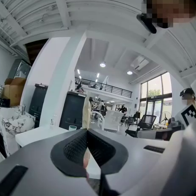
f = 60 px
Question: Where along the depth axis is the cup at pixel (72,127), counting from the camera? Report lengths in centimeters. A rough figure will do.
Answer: The z-distance from the camera to the cup at pixel (72,127) is 62 centimeters.

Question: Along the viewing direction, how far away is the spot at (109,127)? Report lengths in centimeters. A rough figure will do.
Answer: The spot at (109,127) has a depth from the camera of 152 centimeters.

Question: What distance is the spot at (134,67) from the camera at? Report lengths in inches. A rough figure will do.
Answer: From the lens, the spot at (134,67) is about 203 inches away.

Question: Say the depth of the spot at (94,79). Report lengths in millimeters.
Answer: The z-distance from the camera to the spot at (94,79) is 6878 millimeters.

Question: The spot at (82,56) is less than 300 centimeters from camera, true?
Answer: No.

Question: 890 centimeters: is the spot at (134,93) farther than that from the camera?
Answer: No.

